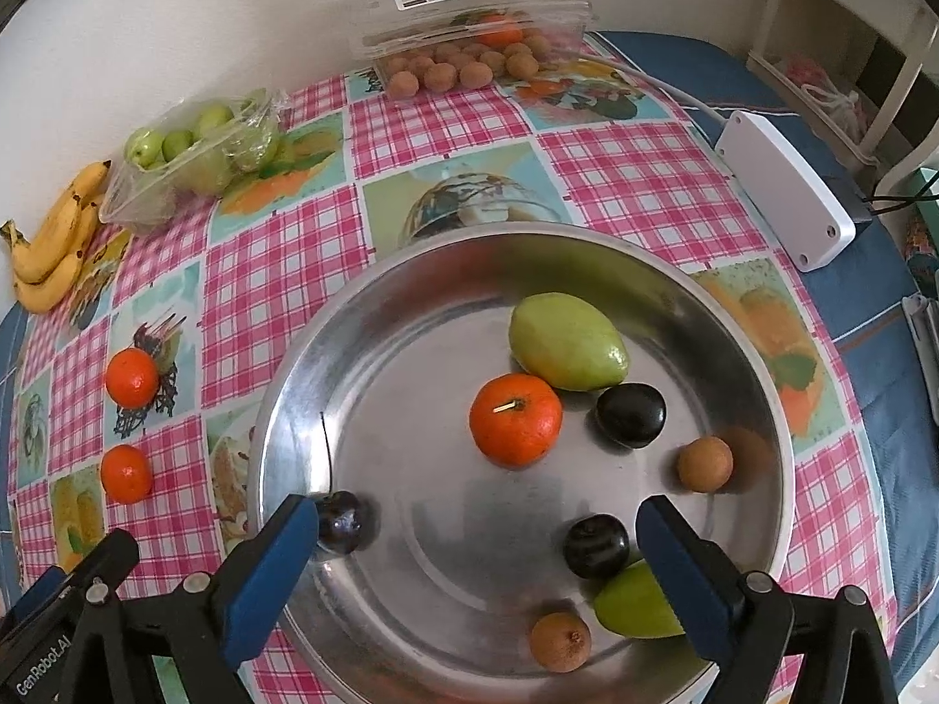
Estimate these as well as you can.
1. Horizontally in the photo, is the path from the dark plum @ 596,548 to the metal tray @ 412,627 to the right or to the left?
left
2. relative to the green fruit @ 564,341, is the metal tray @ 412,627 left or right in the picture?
left
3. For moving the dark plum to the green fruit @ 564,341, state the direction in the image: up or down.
up
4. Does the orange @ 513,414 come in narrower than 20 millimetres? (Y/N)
N
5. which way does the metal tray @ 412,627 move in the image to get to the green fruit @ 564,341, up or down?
up
